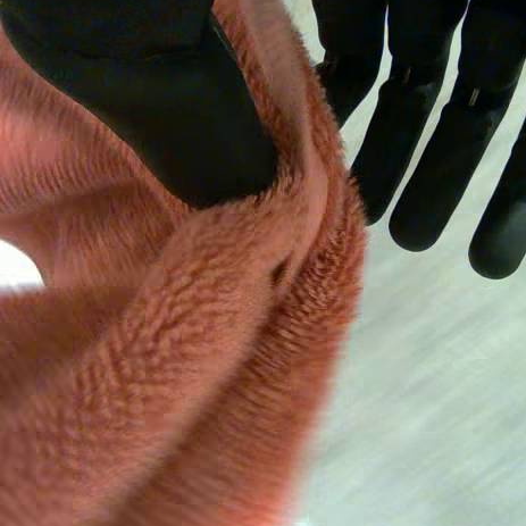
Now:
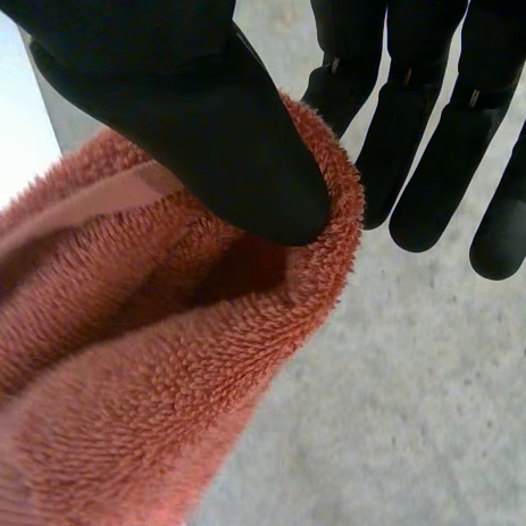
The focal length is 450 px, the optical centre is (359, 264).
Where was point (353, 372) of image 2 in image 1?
[470, 398]
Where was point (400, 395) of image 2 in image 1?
out of view
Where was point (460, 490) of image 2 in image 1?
out of view
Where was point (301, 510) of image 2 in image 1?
out of view
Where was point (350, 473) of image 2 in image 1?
[497, 519]
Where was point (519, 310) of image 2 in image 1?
out of view
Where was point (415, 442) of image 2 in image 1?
out of view
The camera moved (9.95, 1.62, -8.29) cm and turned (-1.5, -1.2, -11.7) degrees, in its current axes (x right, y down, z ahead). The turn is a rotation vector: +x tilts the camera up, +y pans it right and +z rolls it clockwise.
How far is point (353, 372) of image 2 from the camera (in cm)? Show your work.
Match in image 1: (470, 398)
Lens distortion: small
With the camera's turn undone = (470, 398) rotated by (1.5, 1.2, 11.7) degrees = (451, 406)
Parallax in x = 451 - 353 = 98 px
Pixels from centre = 451 - 359 = 92 px
Depth = (focal length * move right - pixels from centre * move ahead) / parallax = (450 * 9.95 - 92 * (-8.29)) / 98 = (4477.5 - (-762.68)) / 98 = 5240.18 / 98 = 53.5 cm
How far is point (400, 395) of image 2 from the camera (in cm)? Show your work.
Match in image 1: out of view, so can't triangulate
Estimated depth ~ 52.2 cm
